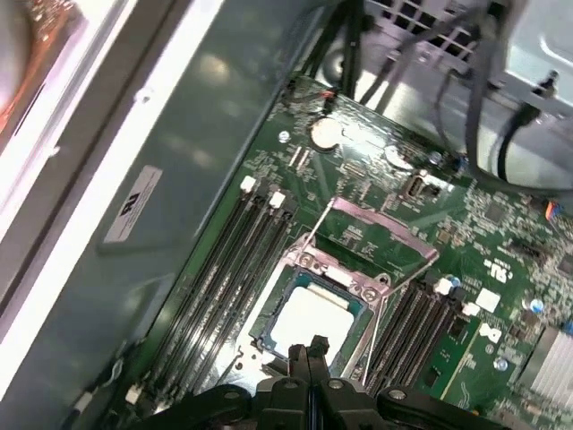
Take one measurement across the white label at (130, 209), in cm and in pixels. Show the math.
True span ≈ 3.1 cm
Endpoints: (113, 242), (154, 166)
Apparent span = √((154 − 113)² + (242 − 166)²) = 86 px
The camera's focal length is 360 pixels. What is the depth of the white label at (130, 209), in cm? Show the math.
Depth = focal length × true span ÷ apparent span = 360 × 3.1 ÷ 86 = 13.0 cm
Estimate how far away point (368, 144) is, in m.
0.24
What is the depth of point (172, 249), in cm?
20.1
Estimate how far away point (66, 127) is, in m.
0.09
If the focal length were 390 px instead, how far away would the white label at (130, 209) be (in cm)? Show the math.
Depth = focal length × true span ÷ apparent span = 390 × 3.1 ÷ 86 = 14.1 cm
